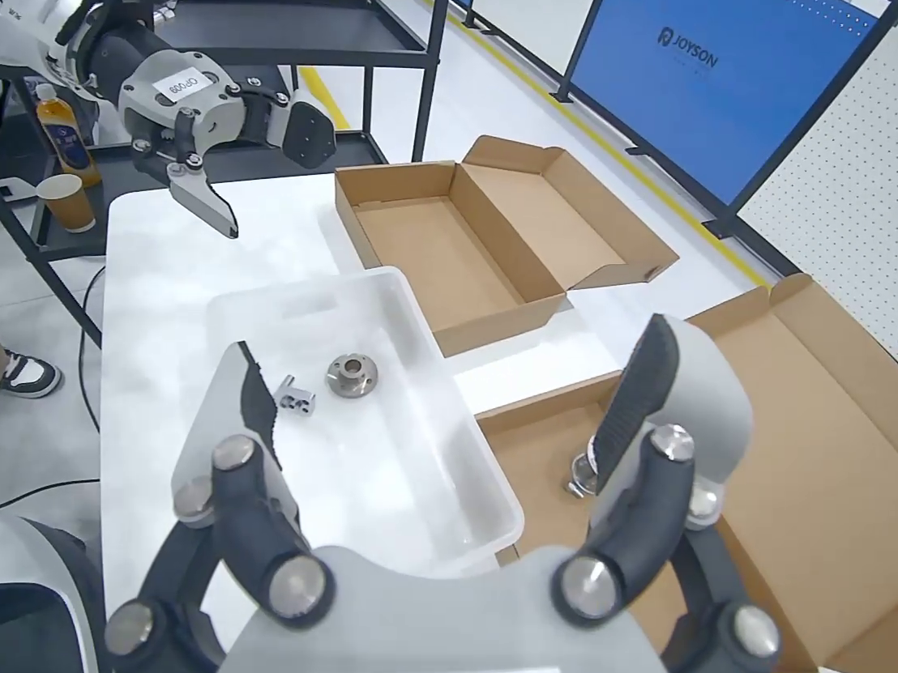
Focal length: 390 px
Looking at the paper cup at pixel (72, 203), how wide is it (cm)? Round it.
7

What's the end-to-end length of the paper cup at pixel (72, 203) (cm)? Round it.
11

